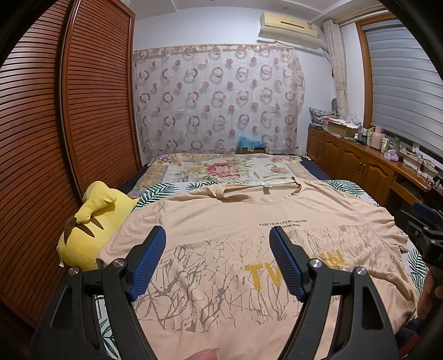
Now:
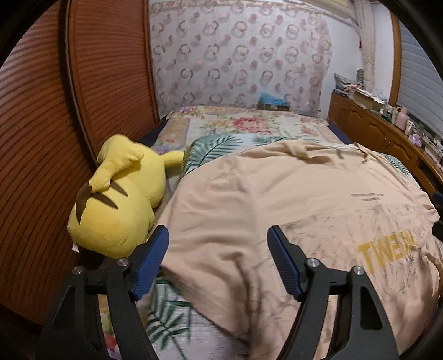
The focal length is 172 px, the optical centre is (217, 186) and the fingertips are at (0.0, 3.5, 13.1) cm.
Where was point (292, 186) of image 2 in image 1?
[202, 219]
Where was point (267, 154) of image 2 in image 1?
[191, 197]
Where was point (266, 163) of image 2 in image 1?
[188, 204]
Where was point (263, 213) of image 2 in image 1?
[170, 237]
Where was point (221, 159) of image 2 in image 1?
[156, 202]
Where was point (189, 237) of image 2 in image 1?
[121, 248]
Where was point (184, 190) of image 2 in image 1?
[127, 222]
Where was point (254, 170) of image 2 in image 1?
[175, 210]
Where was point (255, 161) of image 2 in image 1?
[180, 203]
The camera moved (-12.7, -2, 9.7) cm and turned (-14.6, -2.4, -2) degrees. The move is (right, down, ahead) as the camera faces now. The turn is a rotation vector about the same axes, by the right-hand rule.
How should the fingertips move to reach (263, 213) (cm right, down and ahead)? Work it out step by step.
Match in image 1: (170, 237)
Lens distortion: small
Without the rotation = (170, 237) rotated by (14.6, 2.4, 2) degrees = (178, 190)
Shift in x = 178 - 263 = -85 px
Pixels from centre = 178 - 217 = -39 px
Depth = (focal length * move right - pixels from centre * move ahead) / shift = (172 * (-12.7) - (-39) * 9.7) / (-85) = (-2184.4 - (-378.3)) / (-85) = -1806.1 / (-85) = 21.2 cm
Right of the camera = (x - centre x) * depth / focal length = (263 - 217) * 21.2 / 172 = 5.7 cm
Down from the camera = (y - centre y) * depth / focal length = (213 - 186) * 21.2 / 172 = 3.3 cm
From the fingertips = (right, down, depth) - fingertips = (5.7, 3.3, 21.2) - (0.0, 3.5, 13.1) = (5.7, -0.2, 8.1) cm
Between the fingers? no
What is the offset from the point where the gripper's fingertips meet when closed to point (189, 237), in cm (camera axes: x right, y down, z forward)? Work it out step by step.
Match in image 1: (121, 248)
Lens distortion: too large to triangulate
Depth by eye: about 18.0 cm
Right of the camera: about -3.0 cm
Down from the camera: about 5.6 cm
From the fingertips = (right, down, depth) - fingertips = (-3.0, 5.6, 18.0) - (0.0, 3.5, 13.1) = (-3.0, 2.1, 4.9) cm
Between the fingers? no
